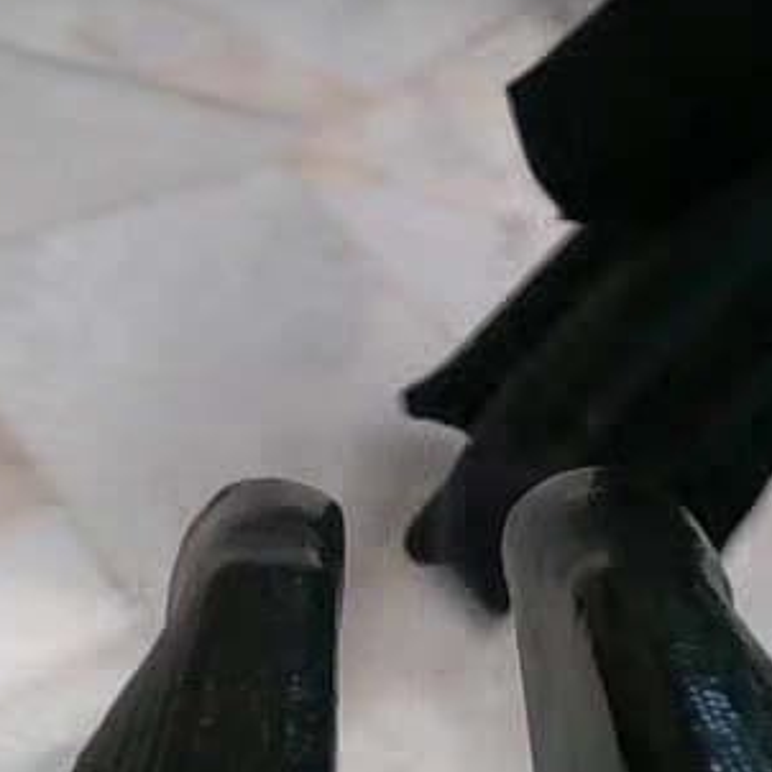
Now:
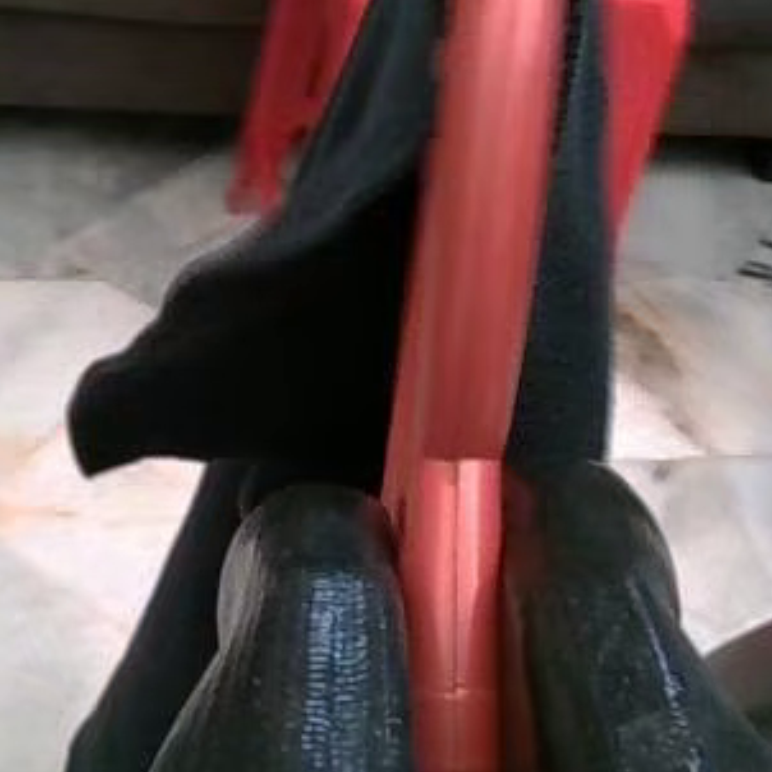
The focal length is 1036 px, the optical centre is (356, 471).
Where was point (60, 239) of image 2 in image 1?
out of view
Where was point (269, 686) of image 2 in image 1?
on the gripper
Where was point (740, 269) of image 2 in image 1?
out of view
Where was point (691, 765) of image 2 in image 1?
on the gripper
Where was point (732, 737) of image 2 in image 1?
on the gripper
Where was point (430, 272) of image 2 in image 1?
moved
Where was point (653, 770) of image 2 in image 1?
on the gripper
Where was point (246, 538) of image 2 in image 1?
on the gripper
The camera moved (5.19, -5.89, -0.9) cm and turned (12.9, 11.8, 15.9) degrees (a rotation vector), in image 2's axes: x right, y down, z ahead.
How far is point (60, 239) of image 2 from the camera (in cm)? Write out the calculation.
In image 1: out of view, so can't triangulate
Depth by eye ≈ 107.1 cm
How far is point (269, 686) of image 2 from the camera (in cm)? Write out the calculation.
In image 1: it moves with the camera, so can't triangulate
Depth by eye ≈ 6.3 cm
